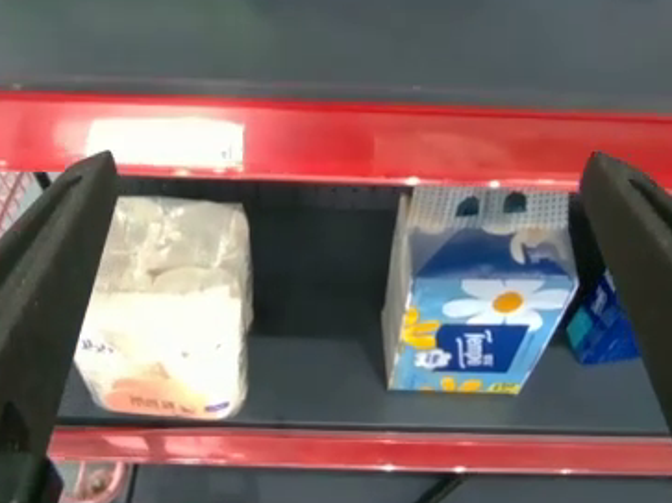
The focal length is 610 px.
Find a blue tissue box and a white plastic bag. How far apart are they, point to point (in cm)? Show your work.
Blue tissue box: at (487, 315), depth ~ 51.7 cm
White plastic bag: at (163, 306), depth ~ 51.6 cm
Difference in the image plane ~ 27.5 cm
Depth difference = 51.7 - 51.6 = 0.1 cm
Total distance = sqrt(difference in the image plane**2 + depth difference**2) = sqrt(27.5**2 + 0.1**2) = 27.5 cm
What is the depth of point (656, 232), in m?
0.101
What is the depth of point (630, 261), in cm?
10.9
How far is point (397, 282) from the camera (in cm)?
57.0
